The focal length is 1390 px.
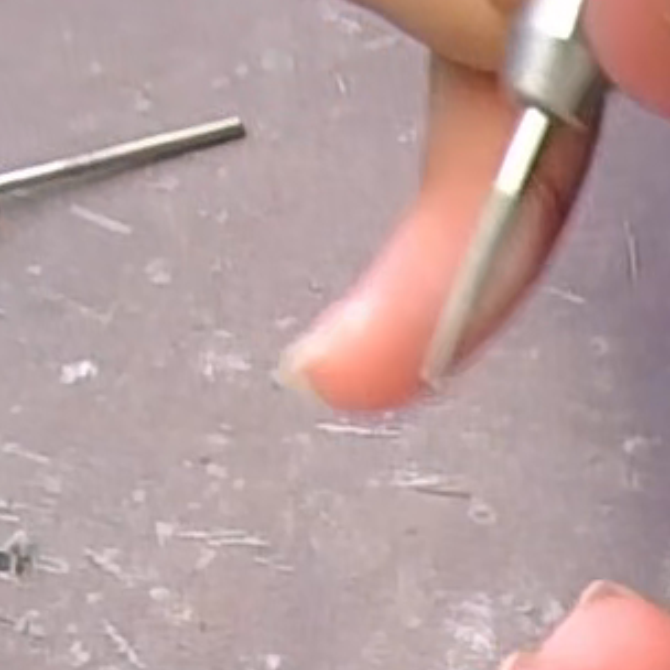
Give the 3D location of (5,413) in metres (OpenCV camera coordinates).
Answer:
(-0.042, 0.010, 0.174)

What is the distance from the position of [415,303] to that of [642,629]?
0.094 feet

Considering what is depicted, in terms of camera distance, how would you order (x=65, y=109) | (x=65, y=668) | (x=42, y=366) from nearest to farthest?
1. (x=65, y=668)
2. (x=42, y=366)
3. (x=65, y=109)

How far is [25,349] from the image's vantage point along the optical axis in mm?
180

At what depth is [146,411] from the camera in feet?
0.572

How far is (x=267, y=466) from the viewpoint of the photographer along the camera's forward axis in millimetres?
170

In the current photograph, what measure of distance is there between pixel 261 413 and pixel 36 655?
0.041 metres

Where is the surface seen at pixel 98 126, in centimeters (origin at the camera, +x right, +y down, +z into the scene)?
(-3.4, -2.9, 20.0)

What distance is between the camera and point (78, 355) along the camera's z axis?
0.587ft

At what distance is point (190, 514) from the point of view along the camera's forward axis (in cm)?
16.6

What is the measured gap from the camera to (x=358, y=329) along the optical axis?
10.1 centimetres

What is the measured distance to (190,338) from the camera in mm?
180

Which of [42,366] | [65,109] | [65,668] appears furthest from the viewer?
[65,109]

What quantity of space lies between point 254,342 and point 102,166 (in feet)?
0.117

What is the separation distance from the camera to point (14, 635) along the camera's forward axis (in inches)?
6.20

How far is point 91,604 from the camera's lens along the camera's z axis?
0.523ft

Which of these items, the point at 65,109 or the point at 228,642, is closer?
the point at 228,642

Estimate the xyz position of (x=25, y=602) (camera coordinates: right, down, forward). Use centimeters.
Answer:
(-3.6, 3.1, 16.0)

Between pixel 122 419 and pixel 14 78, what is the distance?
60 mm

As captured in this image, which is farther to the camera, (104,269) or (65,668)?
(104,269)
